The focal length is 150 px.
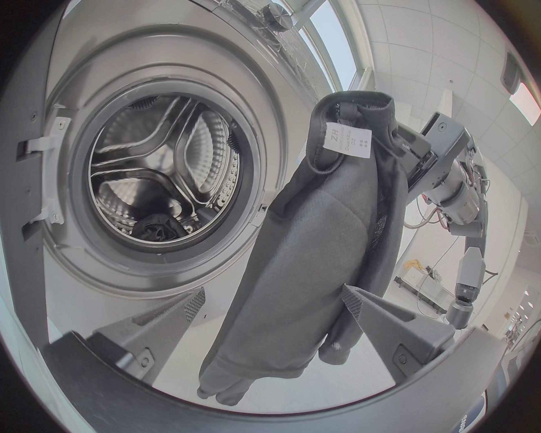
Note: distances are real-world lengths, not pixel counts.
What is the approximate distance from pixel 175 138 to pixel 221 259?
373 millimetres

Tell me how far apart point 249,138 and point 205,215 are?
348mm

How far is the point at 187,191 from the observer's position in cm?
48.2

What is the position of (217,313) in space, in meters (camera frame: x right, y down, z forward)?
(-0.186, 0.342, 0.442)

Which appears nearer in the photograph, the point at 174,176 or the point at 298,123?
the point at 298,123

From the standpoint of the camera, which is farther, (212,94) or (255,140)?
(255,140)

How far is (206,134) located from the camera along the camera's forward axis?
0.44 meters

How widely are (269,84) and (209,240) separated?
0.33 meters

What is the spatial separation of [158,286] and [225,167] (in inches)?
17.94

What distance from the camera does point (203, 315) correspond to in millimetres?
390

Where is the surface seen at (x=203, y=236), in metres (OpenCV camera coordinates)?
(-0.158, 0.047, 0.329)

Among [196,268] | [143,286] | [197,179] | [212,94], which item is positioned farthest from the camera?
[197,179]

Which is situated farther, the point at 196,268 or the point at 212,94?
the point at 196,268

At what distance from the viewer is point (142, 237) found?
0.27 metres

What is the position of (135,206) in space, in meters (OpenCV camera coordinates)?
(-0.441, -0.034, 0.377)

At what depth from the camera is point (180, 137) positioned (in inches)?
14.21

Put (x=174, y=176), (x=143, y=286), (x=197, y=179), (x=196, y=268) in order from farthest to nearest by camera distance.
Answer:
(x=197, y=179) → (x=174, y=176) → (x=196, y=268) → (x=143, y=286)

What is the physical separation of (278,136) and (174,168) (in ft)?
1.15

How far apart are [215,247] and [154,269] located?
0.430ft

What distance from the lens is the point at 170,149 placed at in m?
0.36

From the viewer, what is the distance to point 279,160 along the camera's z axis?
31.0 cm

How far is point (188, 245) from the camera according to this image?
310 mm

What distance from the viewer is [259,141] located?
245mm
